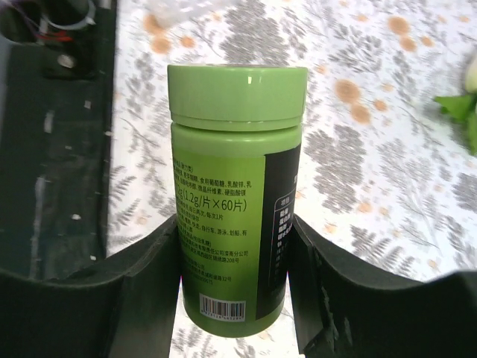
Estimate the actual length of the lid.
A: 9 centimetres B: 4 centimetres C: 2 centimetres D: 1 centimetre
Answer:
B: 4 centimetres
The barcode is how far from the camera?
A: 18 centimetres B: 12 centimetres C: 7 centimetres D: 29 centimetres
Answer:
B: 12 centimetres
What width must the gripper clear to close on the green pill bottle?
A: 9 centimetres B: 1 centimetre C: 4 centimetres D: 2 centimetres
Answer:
C: 4 centimetres
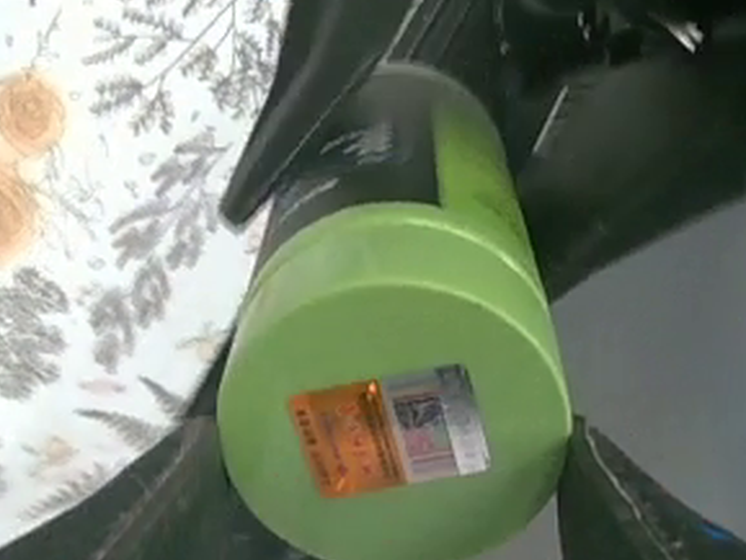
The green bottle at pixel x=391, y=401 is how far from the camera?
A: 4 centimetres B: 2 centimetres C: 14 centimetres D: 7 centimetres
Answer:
C: 14 centimetres
